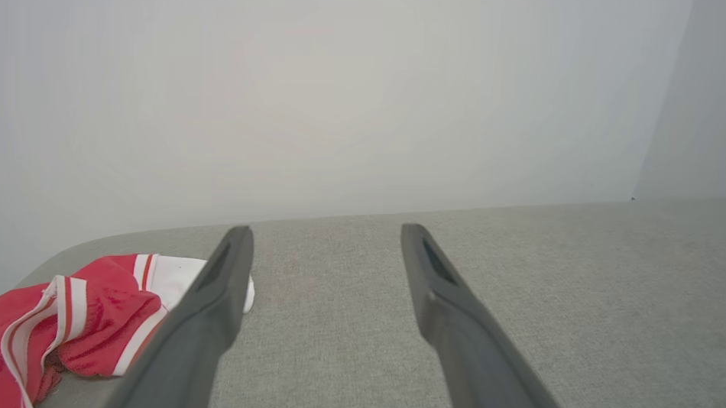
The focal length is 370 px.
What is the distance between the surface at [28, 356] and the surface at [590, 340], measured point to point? 41.7 cm.
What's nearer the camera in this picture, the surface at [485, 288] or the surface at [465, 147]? The surface at [485, 288].
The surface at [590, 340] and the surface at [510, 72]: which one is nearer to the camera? The surface at [590, 340].
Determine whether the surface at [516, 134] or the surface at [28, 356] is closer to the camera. The surface at [28, 356].
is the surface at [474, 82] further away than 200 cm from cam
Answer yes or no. No.
